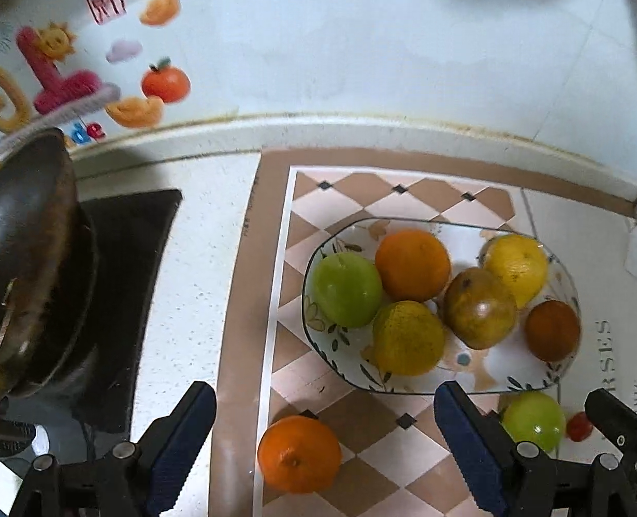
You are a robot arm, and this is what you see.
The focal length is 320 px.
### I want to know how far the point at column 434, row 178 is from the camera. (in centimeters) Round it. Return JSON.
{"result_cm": 35}

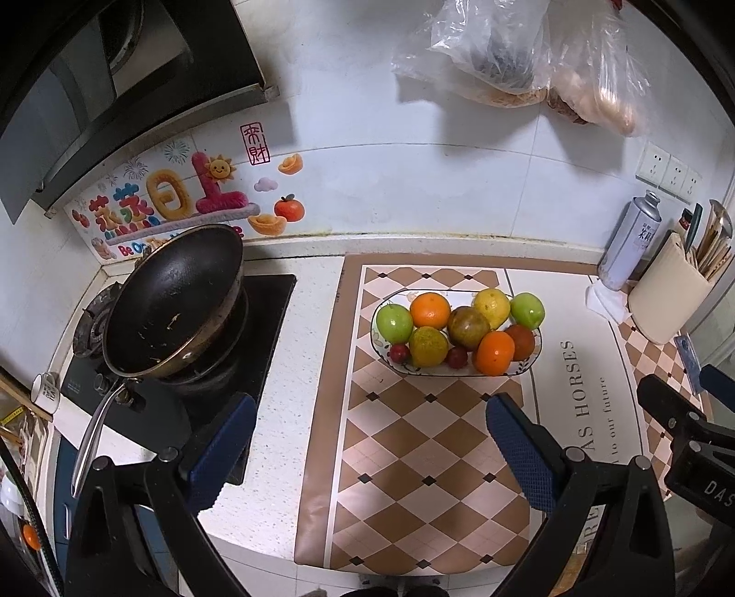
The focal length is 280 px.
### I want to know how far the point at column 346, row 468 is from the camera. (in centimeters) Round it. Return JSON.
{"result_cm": 33}

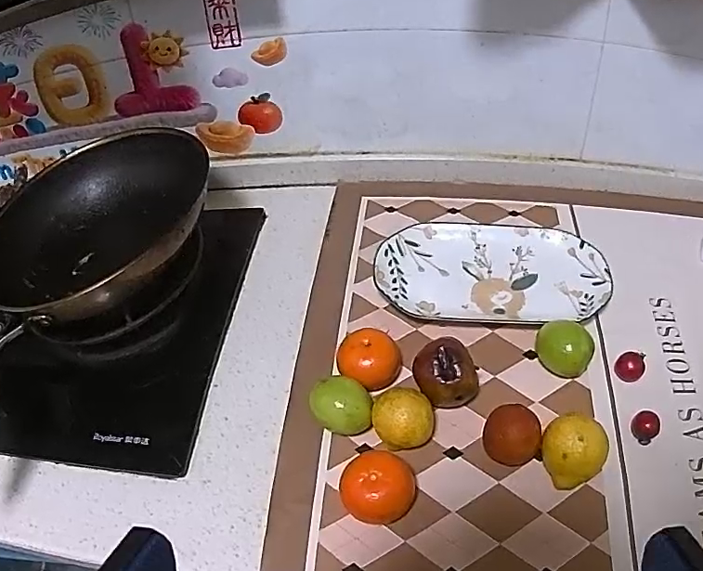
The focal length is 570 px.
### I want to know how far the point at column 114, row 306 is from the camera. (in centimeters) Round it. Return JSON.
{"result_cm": 55}

